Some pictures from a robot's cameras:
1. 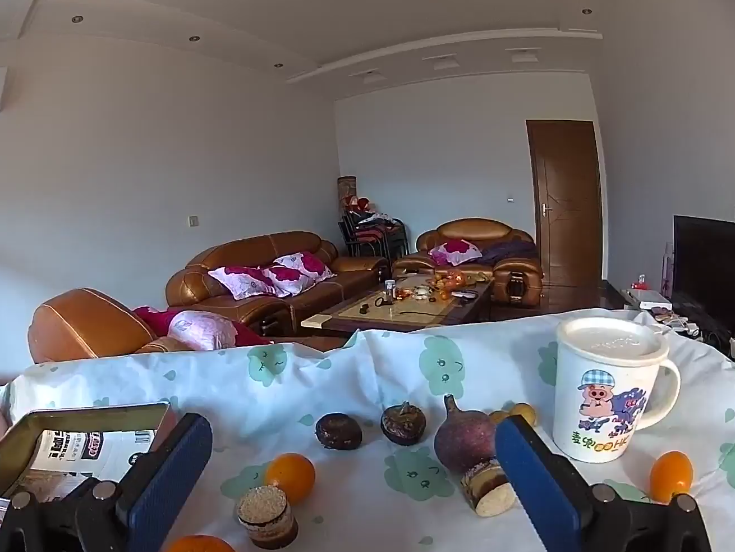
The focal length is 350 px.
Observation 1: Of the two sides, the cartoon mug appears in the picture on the right.
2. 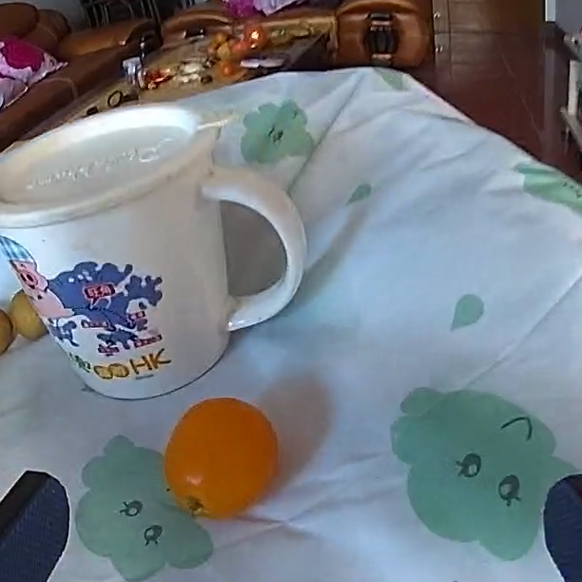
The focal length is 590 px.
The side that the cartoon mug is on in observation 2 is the left.
